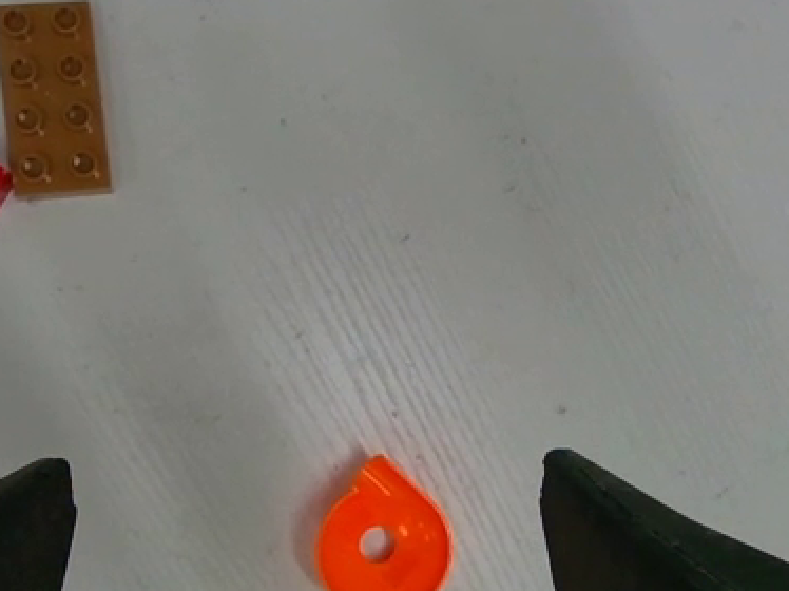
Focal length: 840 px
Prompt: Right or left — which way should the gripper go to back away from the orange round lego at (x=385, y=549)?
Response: left

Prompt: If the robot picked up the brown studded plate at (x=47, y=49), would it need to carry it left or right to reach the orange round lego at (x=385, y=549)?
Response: right

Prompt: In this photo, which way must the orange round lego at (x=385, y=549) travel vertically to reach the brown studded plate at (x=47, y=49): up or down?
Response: up

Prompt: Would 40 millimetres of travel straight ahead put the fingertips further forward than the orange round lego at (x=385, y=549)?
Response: no

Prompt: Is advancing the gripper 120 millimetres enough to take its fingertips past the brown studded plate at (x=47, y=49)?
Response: no

